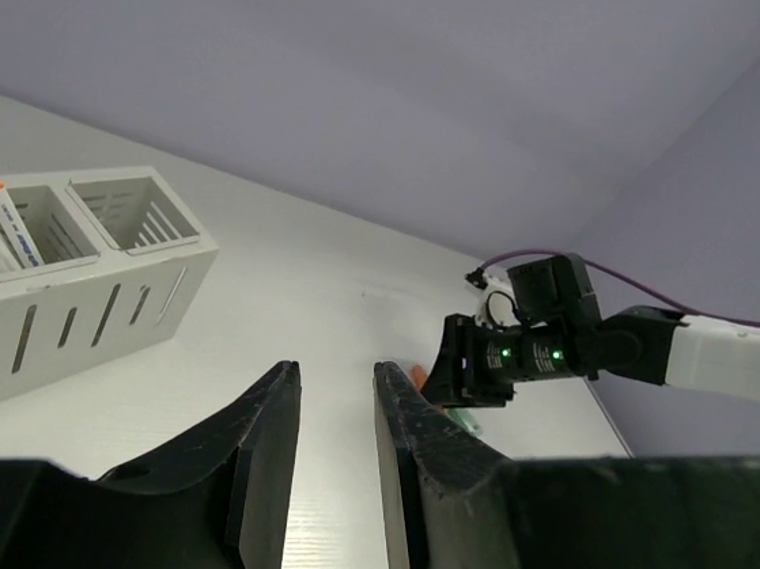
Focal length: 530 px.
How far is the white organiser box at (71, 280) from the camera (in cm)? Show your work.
Physical size ≈ 15.9 cm
Opposite edges: (33, 174), (101, 362)
Apparent size = √((101 - 33)² + (362 - 174)²) = 200 px
Distance from the camera = focal length · physical size / apparent size = 530 · 15.9 / 200 = 42.1 cm
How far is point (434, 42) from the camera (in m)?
0.717
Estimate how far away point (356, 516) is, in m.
0.501
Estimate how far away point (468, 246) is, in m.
1.033
